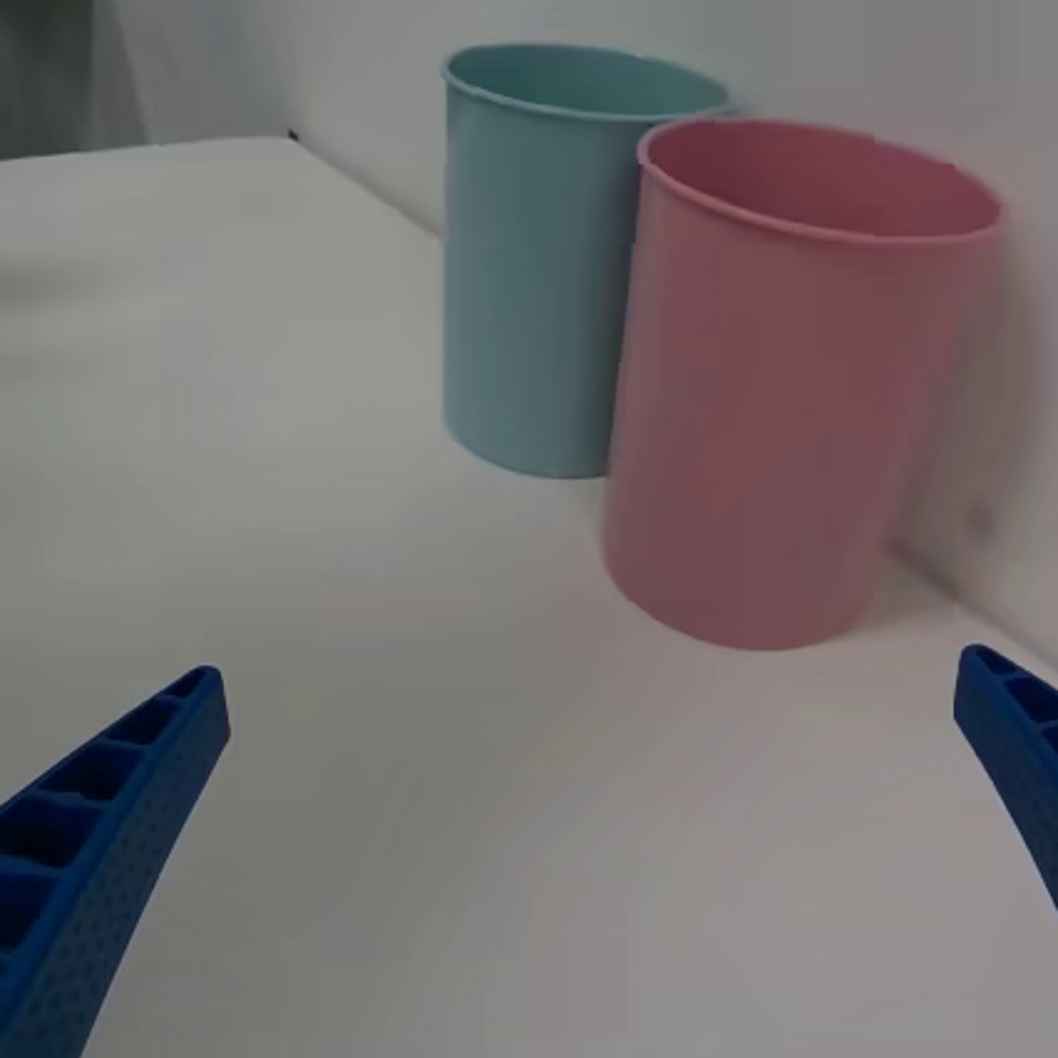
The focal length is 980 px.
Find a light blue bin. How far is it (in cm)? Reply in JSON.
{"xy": [552, 259], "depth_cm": 51.3}
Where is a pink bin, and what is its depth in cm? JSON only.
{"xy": [791, 381], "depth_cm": 40.4}
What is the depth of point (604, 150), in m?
0.477
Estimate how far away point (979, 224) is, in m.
0.427
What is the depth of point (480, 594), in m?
0.499
